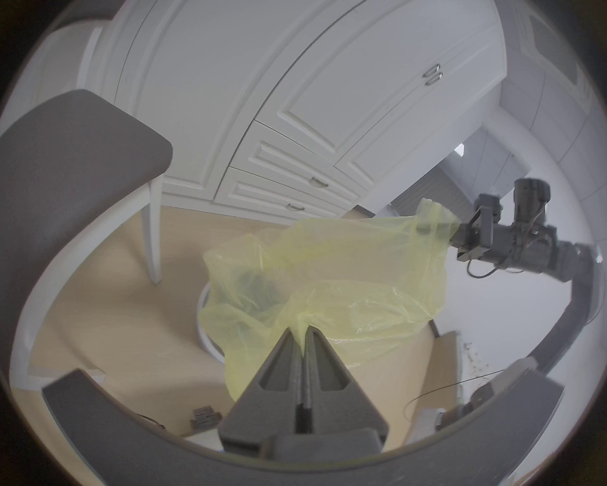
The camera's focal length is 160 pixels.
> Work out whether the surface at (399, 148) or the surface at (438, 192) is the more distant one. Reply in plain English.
The surface at (438, 192), by depth.
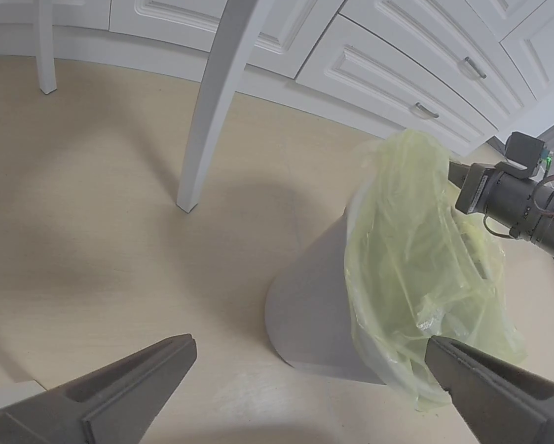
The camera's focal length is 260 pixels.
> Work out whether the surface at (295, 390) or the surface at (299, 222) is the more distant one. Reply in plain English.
The surface at (299, 222), by depth.
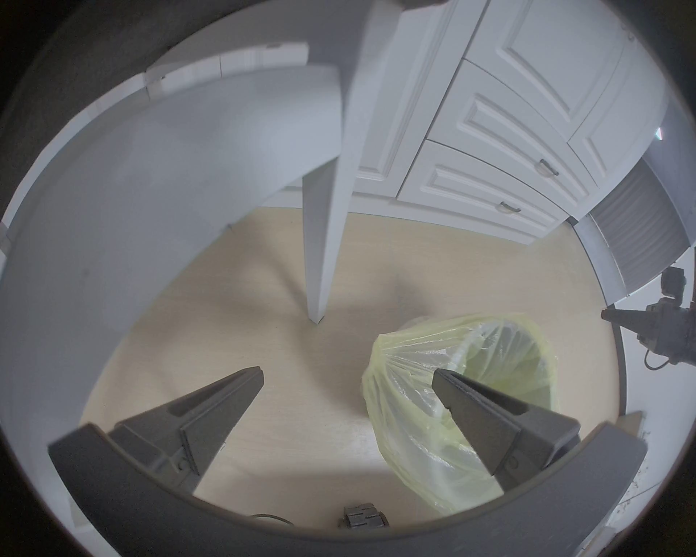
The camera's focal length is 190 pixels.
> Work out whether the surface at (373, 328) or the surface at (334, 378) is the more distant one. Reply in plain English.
The surface at (373, 328), by depth.
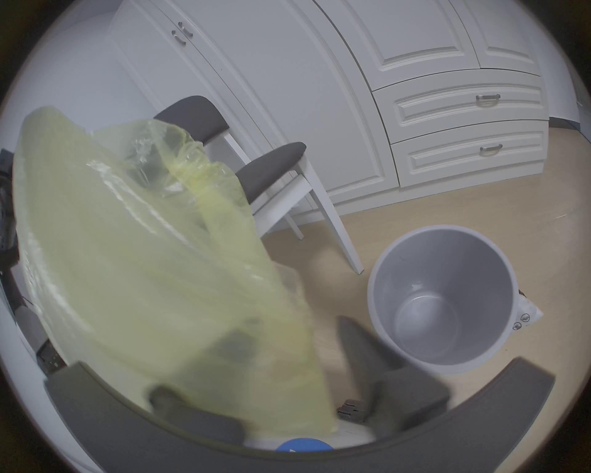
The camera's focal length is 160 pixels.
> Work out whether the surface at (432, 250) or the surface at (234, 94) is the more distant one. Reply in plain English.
The surface at (234, 94), by depth.
